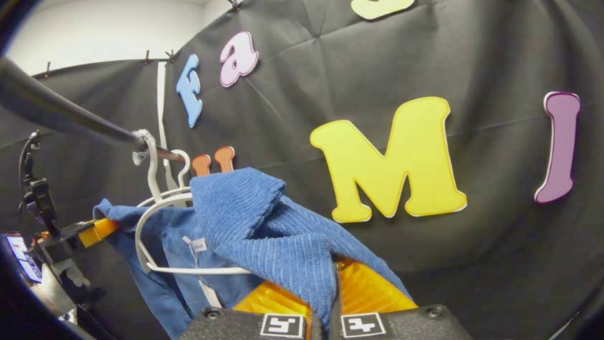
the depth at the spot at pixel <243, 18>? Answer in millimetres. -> 712 millimetres
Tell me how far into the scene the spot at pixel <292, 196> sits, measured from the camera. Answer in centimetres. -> 68.1 centimetres
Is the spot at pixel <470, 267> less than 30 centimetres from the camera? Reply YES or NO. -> NO
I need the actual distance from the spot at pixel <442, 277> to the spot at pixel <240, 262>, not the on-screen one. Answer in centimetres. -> 59.4 centimetres
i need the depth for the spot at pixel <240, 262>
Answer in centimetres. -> 11.0 centimetres
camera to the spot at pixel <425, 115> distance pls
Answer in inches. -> 17.0 inches
